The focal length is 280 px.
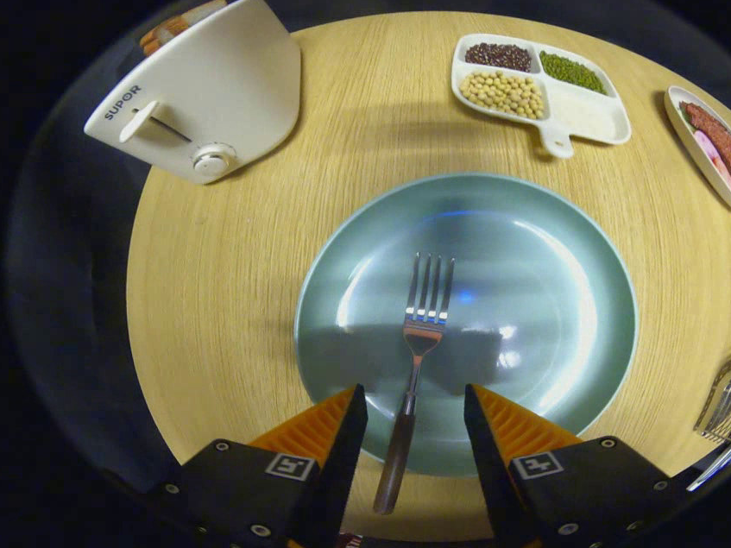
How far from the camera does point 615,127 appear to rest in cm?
12.9

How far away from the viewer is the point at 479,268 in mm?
154

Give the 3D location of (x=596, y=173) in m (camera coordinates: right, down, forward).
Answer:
(0.164, -0.088, 0.143)

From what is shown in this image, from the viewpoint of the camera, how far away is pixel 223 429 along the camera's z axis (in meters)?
0.214

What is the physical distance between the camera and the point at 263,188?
0.211m

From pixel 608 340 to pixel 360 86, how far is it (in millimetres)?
298

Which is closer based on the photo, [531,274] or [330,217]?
[531,274]

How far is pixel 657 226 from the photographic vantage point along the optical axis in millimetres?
125

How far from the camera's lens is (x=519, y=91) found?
15.3 centimetres

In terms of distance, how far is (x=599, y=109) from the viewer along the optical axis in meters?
0.134

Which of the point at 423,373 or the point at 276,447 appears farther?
the point at 423,373

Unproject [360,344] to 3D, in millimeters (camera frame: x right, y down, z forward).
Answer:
(-4, 49, 168)

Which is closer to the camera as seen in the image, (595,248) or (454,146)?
(595,248)

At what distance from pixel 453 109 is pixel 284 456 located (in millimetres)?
255

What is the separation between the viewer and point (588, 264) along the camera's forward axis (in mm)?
130

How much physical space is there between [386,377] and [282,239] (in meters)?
0.130

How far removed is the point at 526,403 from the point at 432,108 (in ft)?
0.834

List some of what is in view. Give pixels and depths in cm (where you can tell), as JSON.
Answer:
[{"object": "round pale-green plate", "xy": [582, 240], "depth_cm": 12.7}, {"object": "round wooden bench", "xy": [228, 283], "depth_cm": 21.3}, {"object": "meat dish", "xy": [712, 151]}, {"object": "silver metal fork", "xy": [413, 361], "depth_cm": 15.9}]
